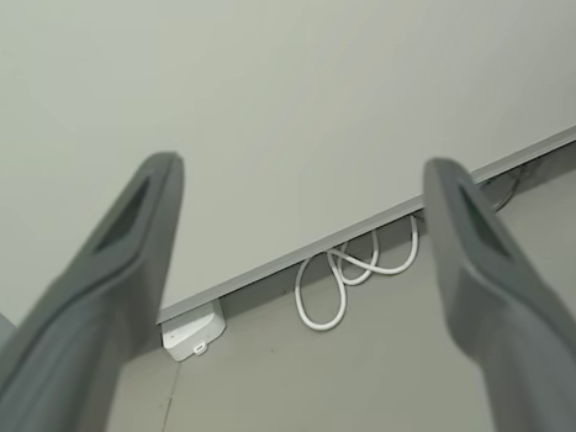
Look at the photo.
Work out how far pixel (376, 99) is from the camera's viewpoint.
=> 27.8 inches from the camera.
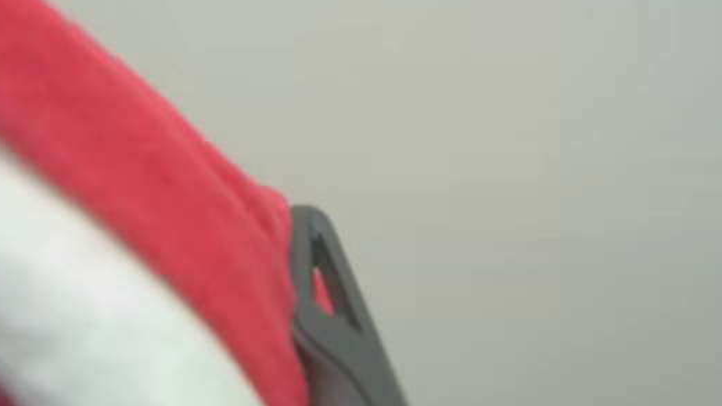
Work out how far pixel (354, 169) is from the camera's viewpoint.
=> 23.6 inches from the camera.
